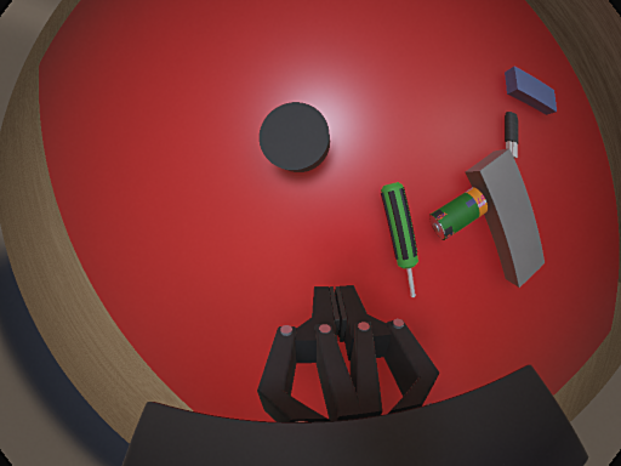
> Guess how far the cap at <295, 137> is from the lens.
About 16.3 cm
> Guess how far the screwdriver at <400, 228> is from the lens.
About 17.8 cm
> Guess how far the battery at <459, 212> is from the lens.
About 16.6 cm
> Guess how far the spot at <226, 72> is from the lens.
About 18.5 cm
